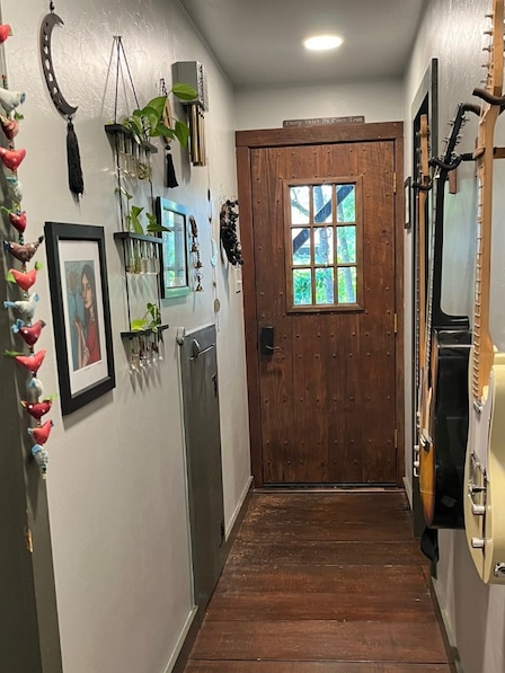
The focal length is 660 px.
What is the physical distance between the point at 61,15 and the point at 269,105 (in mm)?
2596

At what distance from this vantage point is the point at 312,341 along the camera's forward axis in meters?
4.03

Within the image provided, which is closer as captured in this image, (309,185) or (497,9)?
(497,9)

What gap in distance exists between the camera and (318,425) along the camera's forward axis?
13.4 feet

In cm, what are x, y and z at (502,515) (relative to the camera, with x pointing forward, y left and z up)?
(119, -46, -33)

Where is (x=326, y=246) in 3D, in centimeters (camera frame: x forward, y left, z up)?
(399, -44, 53)

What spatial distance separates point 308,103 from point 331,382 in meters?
1.65

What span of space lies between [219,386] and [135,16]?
164 centimetres

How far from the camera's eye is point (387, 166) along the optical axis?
3.89 meters

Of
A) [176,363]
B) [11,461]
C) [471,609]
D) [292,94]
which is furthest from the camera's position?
[292,94]

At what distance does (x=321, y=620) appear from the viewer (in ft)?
8.37

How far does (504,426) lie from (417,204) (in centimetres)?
191

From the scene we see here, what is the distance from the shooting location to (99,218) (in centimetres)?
166

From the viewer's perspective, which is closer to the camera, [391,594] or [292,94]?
[391,594]

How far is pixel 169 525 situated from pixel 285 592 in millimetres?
859

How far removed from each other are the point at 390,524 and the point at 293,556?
624 mm

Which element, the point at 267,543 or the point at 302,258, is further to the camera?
the point at 302,258

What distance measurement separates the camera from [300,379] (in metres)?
4.06

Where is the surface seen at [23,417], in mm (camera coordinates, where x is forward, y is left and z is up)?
(1226, 425, -151)

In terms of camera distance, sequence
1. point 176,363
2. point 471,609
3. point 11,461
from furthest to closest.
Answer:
point 176,363 → point 471,609 → point 11,461

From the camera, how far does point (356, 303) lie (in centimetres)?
398

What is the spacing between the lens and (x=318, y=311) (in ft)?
13.1

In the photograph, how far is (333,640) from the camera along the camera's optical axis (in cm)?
241
